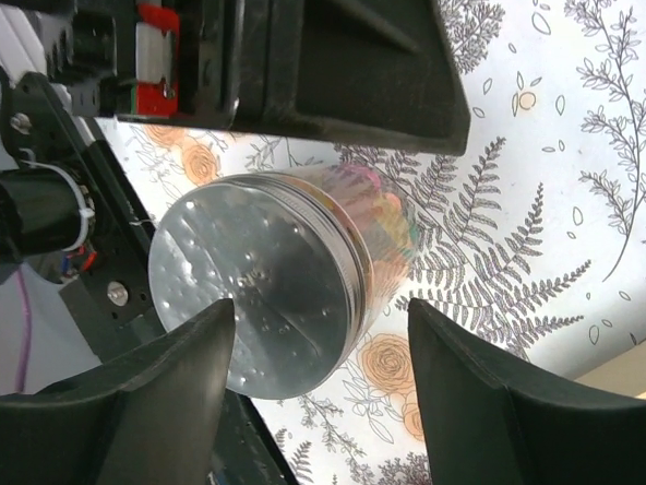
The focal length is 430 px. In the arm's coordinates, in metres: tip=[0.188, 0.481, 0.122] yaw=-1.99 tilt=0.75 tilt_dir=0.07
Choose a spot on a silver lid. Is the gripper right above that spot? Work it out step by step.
Silver lid: pixel (242, 239)
Where the gripper would land: (320, 310)
Error right in the picture ≈ -0.027 m
Error up in the picture ≈ 0.024 m
Picture right, in the arm's axes = (cos(yaw), sin(yaw)) = (cos(-1.99), sin(-1.99)) = (-0.407, -0.913)
Picture up, in the arm's axes = (-sin(yaw), cos(yaw)) = (0.913, -0.407)
Move = error right · picture right + error up · picture up = -0.027 · (-0.407, -0.913) + 0.024 · (0.913, -0.407) = (0.033, 0.015) m
New position = tip + move = (0.188, 0.481) + (0.033, 0.015) = (0.221, 0.496) m
Distance to move = √(0.033² + 0.015²) = 0.036 m
Lined up (within 0.02 m)? 0.036 ≥ 0.02, so no
